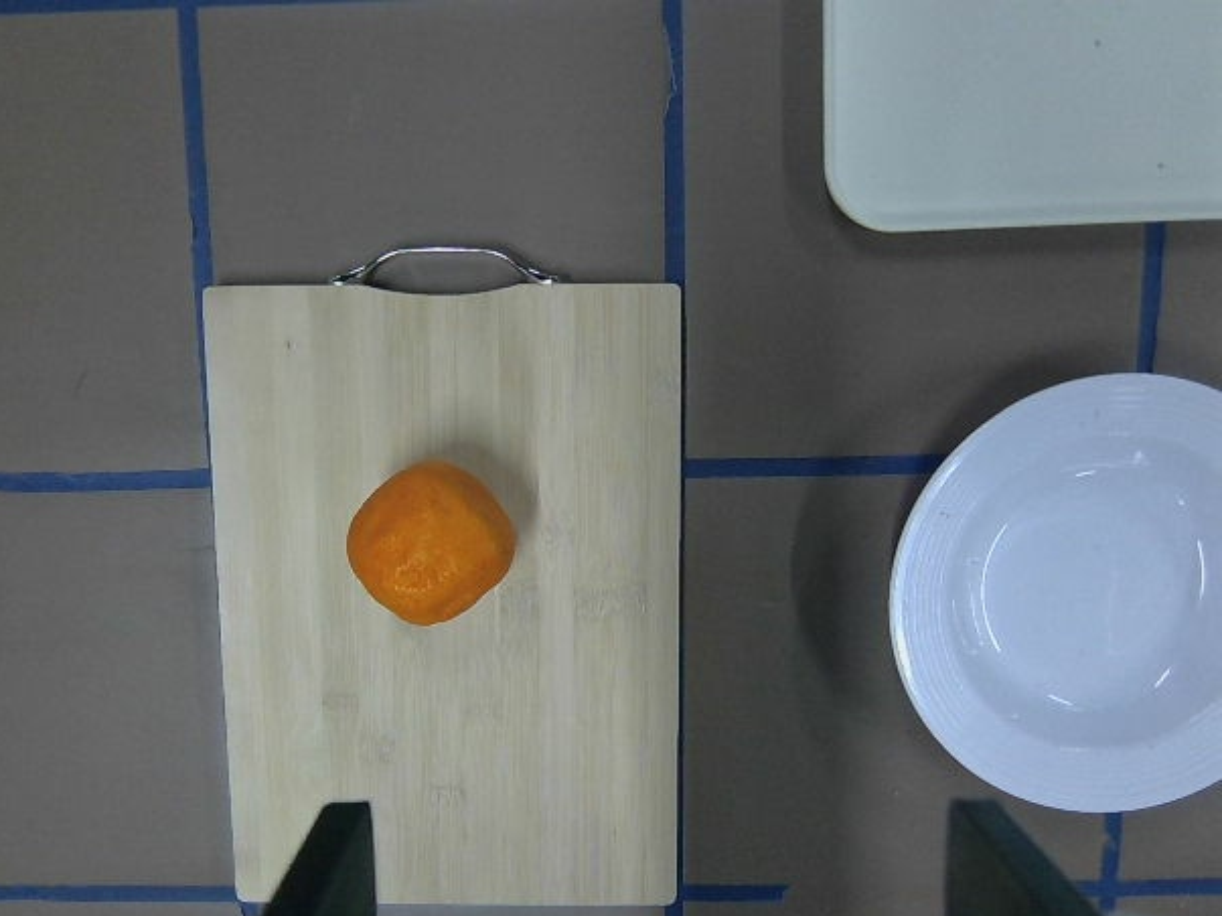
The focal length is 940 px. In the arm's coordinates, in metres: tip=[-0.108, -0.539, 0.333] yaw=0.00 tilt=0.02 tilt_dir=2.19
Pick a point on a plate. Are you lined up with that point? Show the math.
Plate: pixel (1056, 586)
Going straight down, the gripper lands at: (617, 541)
Gap right in the image ≈ 0.228 m
Gap up in the image ≈ -0.030 m
Image right, in the arm's axes = (cos(yaw), sin(yaw)) = (cos(0.00), sin(0.00)) = (1.000, 0.000)
Image up, in the arm's axes = (-sin(yaw), cos(yaw)) = (0.000, 1.000)
Move = gap right · image right + gap up · image up = 0.228 · (1.000, 0.000) + (-0.030) · (0.000, 1.000) = (0.228, -0.030) m
Target = tip + move = (-0.108, -0.539) + (0.228, -0.030) = (0.120, -0.569) m
Length of the move = √(0.228² + (-0.030)²) = 0.230 m
Lined up (within 0.02 m)? 0.230 ≥ 0.02, so no
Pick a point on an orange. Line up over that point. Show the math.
Orange: pixel (432, 538)
Going straight down, the gripper lands at: (617, 541)
Gap right in the image ≈ -0.084 m
Gap up in the image ≈ 0.013 m
Image right, in the arm's axes = (cos(yaw), sin(yaw)) = (cos(0.00), sin(0.00)) = (1.000, 0.000)
Image up, in the arm's axes = (-sin(yaw), cos(yaw)) = (0.000, 1.000)
Move = gap right · image right + gap up · image up = -0.084 · (1.000, 0.000) + 0.013 · (0.000, 1.000) = (-0.084, 0.013) m
Target = tip + move = (-0.108, -0.539) + (-0.084, 0.013) = (-0.192, -0.526) m
Length of the move = √((-0.084)² + 0.013²) = 0.085 m
Lined up to begin with (within 0.02 m)? 0.085 ≥ 0.02, so no
